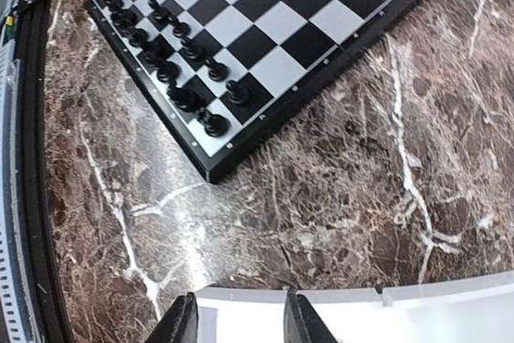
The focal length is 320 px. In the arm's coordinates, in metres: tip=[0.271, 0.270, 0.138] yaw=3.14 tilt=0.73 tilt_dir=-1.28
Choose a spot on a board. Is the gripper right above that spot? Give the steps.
Board: at (282, 7)
Spot straight below the gripper: (286, 263)
Error right in the image ≈ 0.008 m
Error up in the image ≈ 0.200 m
Image right, in the arm's axes = (cos(yaw), sin(yaw)) = (cos(3.14), sin(3.14)) = (-1.000, 0.002)
Image up, in the arm's axes = (-sin(yaw), cos(yaw)) = (-0.002, -1.000)
Move = error right × image right + error up × image up = 0.008 × (-1.000, 0.002) + 0.200 × (-0.002, -1.000) = (-0.008, -0.200) m
New position = tip + move = (0.271, 0.270) + (-0.008, -0.200) = (0.263, 0.070) m
Distance to move = √((-0.008)² + (-0.200)²) = 0.200 m
Lined up (within 0.02 m)? 0.200 ≥ 0.02, so no
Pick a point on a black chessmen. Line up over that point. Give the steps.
Black chessmen: at (216, 124)
Spot straight below the gripper: (286, 263)
Error right in the image ≈ -0.044 m
Error up in the image ≈ 0.099 m
Image right, in the arm's axes = (cos(yaw), sin(yaw)) = (cos(3.14), sin(3.14)) = (-1.000, 0.002)
Image up, in the arm's axes = (-sin(yaw), cos(yaw)) = (-0.002, -1.000)
Move = error right × image right + error up × image up = -0.044 × (-1.000, 0.002) + 0.099 × (-0.002, -1.000) = (0.044, -0.099) m
New position = tip + move = (0.271, 0.270) + (0.044, -0.099) = (0.315, 0.171) m
Distance to move = √(0.044² + (-0.099)²) = 0.108 m
Lined up before the move (within 0.02 m)? 0.108 ≥ 0.02, so no
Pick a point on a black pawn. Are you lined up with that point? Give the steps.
Black pawn: at (239, 95)
Spot straight below the gripper: (286, 263)
Error right in the image ≈ -0.028 m
Error up in the image ≈ 0.121 m
Image right, in the arm's axes = (cos(yaw), sin(yaw)) = (cos(3.14), sin(3.14)) = (-1.000, 0.002)
Image up, in the arm's axes = (-sin(yaw), cos(yaw)) = (-0.002, -1.000)
Move = error right × image right + error up × image up = -0.028 × (-1.000, 0.002) + 0.121 × (-0.002, -1.000) = (0.028, -0.121) m
New position = tip + move = (0.271, 0.270) + (0.028, -0.121) = (0.299, 0.149) m
Distance to move = √(0.028² + (-0.121)²) = 0.124 m
Lined up (within 0.02 m)? 0.124 ≥ 0.02, so no
